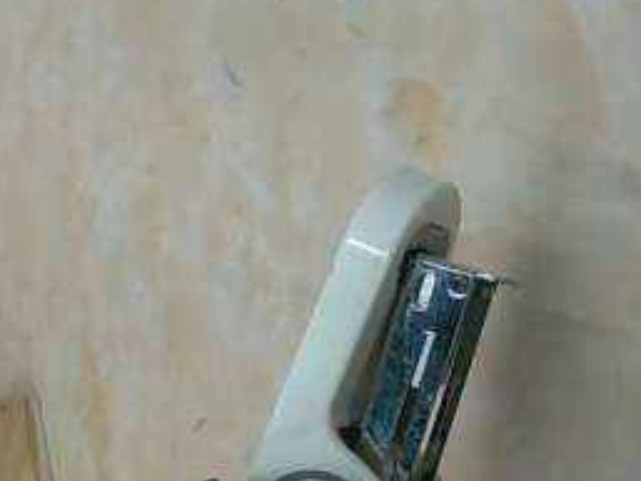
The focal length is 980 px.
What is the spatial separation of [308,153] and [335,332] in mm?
113

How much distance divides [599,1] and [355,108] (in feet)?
0.229

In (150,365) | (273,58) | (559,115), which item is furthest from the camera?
(150,365)

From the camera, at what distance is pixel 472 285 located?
5.25 inches

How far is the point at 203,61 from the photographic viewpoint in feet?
0.948

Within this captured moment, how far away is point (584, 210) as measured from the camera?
6.59 inches

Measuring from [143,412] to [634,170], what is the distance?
0.689 ft

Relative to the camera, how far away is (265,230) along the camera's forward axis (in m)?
0.258

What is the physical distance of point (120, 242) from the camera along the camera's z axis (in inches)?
13.40

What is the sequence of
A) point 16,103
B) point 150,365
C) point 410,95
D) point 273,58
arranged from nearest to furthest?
point 410,95 < point 273,58 < point 150,365 < point 16,103

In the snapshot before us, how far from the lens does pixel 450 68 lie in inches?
7.81

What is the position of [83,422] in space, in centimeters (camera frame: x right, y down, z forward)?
(-9.2, 7.0, 37.2)

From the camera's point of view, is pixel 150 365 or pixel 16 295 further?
pixel 16 295

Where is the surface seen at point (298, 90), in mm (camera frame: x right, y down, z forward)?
(-5, -36, 246)

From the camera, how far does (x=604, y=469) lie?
16.0 cm

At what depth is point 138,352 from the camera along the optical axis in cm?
32.7

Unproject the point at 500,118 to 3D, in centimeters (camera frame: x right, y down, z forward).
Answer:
(3.3, -2.2, 18.6)

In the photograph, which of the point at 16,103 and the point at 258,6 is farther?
the point at 16,103

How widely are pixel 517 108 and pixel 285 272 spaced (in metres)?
0.086

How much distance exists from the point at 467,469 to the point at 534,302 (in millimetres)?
37

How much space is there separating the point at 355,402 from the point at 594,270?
5.3 cm

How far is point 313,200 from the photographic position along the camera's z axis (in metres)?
0.239
